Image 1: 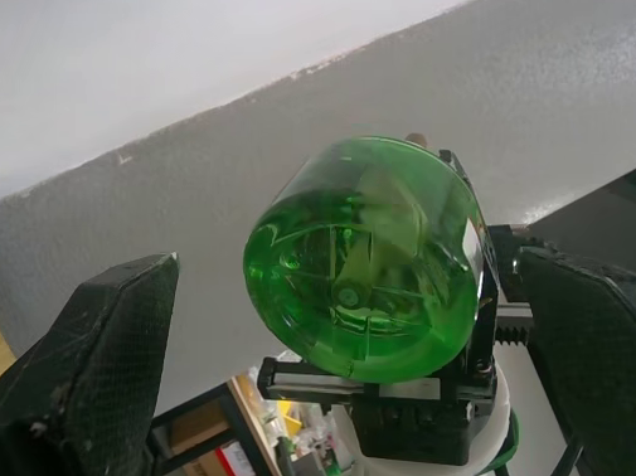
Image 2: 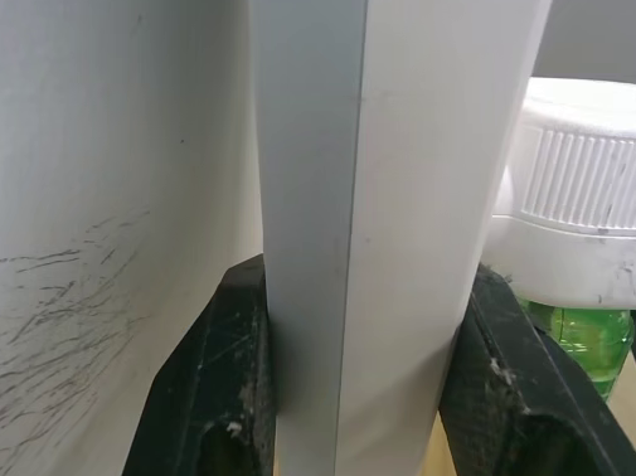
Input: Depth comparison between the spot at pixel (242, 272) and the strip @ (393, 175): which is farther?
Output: The spot at pixel (242, 272).
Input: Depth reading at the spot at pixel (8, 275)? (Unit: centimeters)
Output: 7.3 cm.
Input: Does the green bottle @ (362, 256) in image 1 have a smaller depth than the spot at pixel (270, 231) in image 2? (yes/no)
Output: No.
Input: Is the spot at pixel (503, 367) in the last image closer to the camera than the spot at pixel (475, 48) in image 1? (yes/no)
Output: Yes.
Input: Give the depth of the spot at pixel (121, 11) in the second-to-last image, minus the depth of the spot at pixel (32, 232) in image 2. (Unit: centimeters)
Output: 20.7 cm.
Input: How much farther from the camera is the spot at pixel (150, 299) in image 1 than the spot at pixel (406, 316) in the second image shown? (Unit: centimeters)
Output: 2.3 cm.
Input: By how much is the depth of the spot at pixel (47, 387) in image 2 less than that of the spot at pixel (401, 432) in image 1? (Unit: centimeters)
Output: 8.0 cm.
